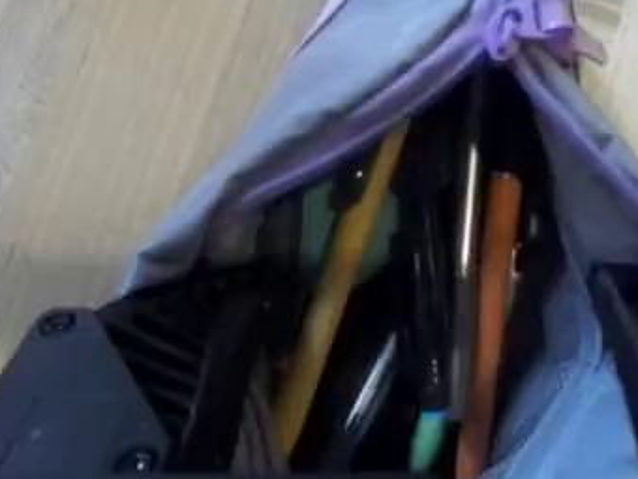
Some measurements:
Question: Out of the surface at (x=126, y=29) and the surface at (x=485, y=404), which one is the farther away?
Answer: The surface at (x=126, y=29)

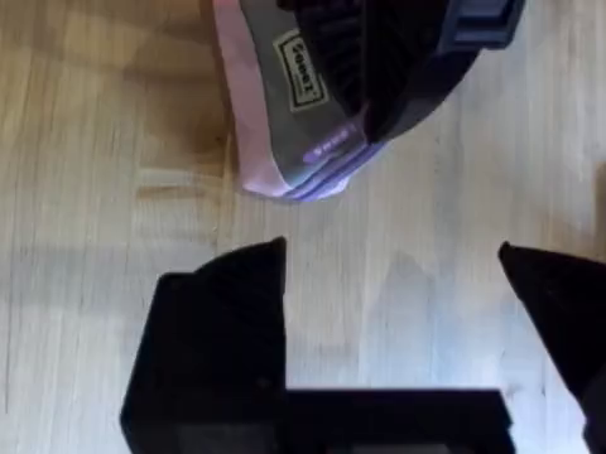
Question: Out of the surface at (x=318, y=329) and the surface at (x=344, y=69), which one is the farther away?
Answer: The surface at (x=318, y=329)

